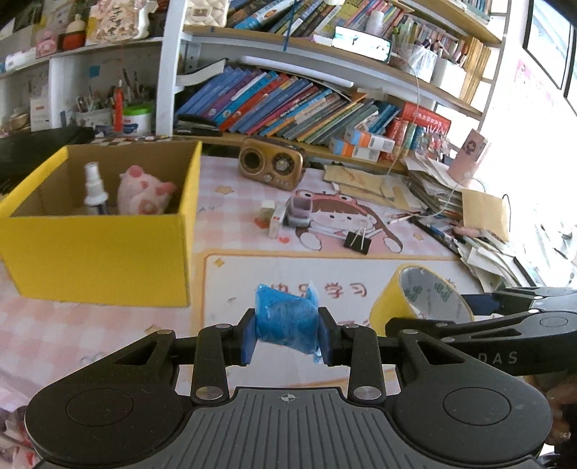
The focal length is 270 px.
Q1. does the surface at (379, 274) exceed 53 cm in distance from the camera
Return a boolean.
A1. False

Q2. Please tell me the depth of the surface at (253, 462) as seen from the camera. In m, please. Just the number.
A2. 0.039

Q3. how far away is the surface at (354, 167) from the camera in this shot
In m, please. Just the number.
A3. 0.751

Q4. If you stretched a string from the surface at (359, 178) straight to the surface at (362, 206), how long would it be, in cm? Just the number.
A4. 14.6

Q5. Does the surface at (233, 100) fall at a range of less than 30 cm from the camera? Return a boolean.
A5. False

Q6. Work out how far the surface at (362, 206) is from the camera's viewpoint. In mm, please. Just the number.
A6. 571

